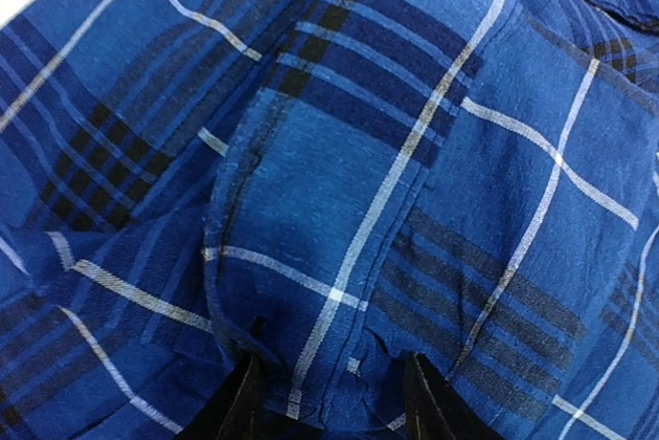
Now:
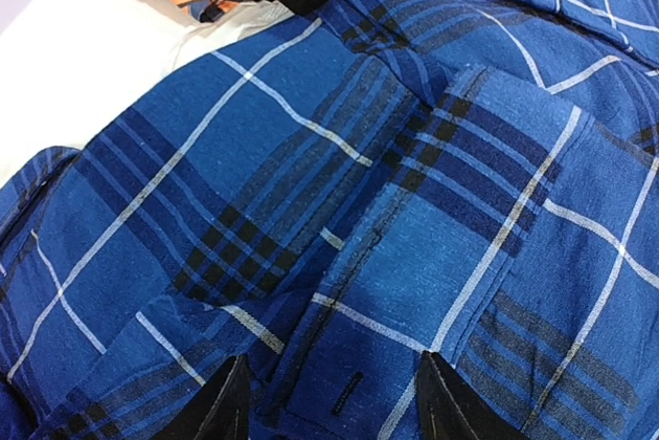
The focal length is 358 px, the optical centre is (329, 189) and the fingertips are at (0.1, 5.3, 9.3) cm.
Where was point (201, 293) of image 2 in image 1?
[66, 205]
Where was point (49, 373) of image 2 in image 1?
out of view
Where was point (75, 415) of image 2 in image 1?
out of view
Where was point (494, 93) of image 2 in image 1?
out of view
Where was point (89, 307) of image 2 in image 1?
out of view
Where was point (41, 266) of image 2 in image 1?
out of view
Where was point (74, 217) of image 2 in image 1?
out of view
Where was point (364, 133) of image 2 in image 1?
[254, 24]
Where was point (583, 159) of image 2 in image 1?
[508, 53]
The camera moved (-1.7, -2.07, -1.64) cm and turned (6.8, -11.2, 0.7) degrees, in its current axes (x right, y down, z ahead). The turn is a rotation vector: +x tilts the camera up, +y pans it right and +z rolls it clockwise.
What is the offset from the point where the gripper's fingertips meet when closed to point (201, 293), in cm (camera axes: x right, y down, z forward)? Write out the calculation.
Same point in image 1: (66, 205)
Lens distortion: too large to triangulate
Estimated depth ~ 12.3 cm
Right of the camera ~ -4.7 cm
Down from the camera ~ 3.9 cm
From the fingertips = (right, down, depth) - fingertips = (-4.7, 3.9, 12.3) - (0.1, 5.3, 9.3) = (-4.8, -1.4, 3.0) cm
Between the fingers? no
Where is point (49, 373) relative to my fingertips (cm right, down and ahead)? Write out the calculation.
Same point in image 1: out of view, so can't triangulate
Estimated depth ~ 10.6 cm
Right of the camera ~ -12.0 cm
Down from the camera ~ 7.9 cm
From the fingertips = (right, down, depth) - fingertips = (-12.0, 7.9, 10.6) - (0.1, 5.3, 9.3) = (-12.1, 2.6, 1.3) cm
Between the fingers? no
